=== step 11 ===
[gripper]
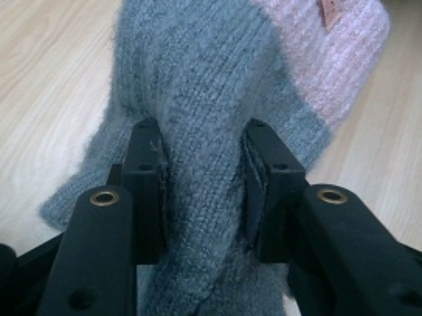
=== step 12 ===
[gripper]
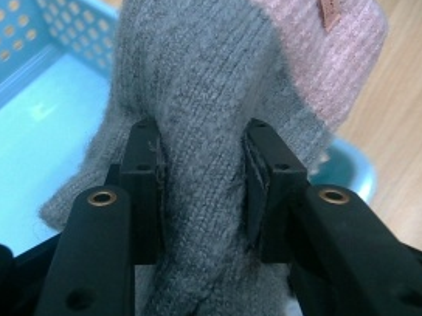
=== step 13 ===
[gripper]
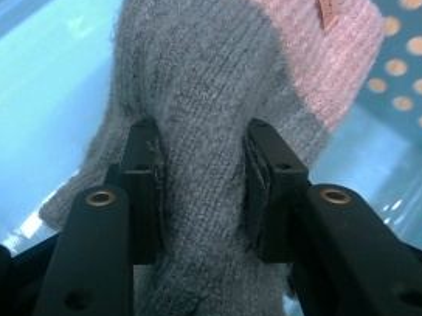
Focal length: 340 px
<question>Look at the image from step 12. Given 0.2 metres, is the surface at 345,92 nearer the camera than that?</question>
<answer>yes</answer>
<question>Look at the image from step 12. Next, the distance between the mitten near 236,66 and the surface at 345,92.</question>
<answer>I get 0.046 metres.</answer>
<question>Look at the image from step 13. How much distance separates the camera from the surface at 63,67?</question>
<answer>0.199 metres.</answer>
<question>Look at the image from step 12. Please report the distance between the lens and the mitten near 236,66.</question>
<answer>The depth is 0.095 metres.</answer>
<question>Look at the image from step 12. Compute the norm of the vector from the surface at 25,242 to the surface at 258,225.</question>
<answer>roughly 0.195 metres</answer>
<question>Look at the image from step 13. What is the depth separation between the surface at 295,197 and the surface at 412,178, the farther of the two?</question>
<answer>It's 0.118 metres deeper.</answer>
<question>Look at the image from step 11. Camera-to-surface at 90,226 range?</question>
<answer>The camera is 0.064 metres from the surface at 90,226.</answer>
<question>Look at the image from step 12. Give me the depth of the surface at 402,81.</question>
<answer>It's about 0.305 metres away.</answer>
